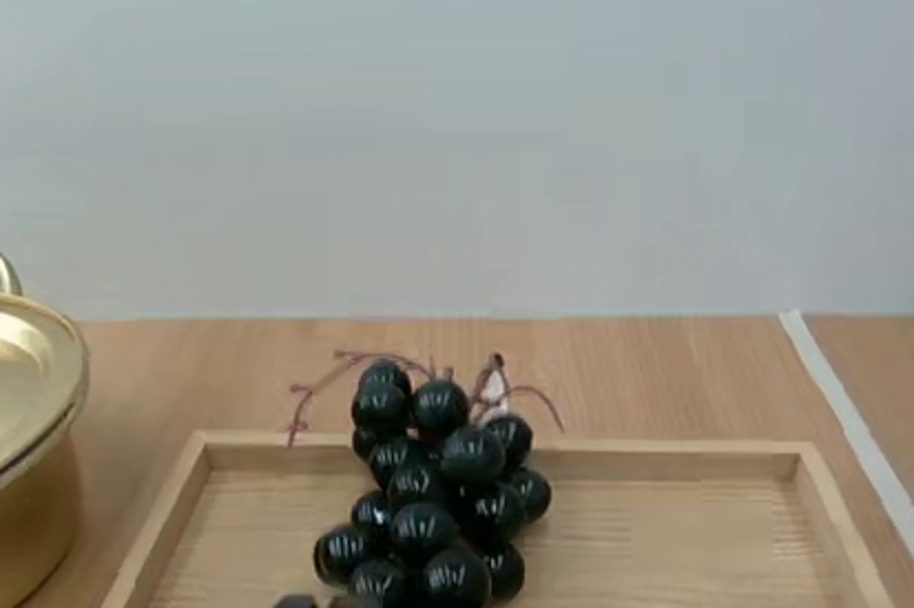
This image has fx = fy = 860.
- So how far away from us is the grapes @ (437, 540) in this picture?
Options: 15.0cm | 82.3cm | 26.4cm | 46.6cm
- 26.4cm
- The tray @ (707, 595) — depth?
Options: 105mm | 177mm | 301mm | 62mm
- 301mm
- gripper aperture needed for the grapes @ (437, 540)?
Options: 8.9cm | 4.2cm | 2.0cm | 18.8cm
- 2.0cm
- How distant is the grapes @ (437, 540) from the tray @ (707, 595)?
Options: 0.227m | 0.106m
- 0.106m
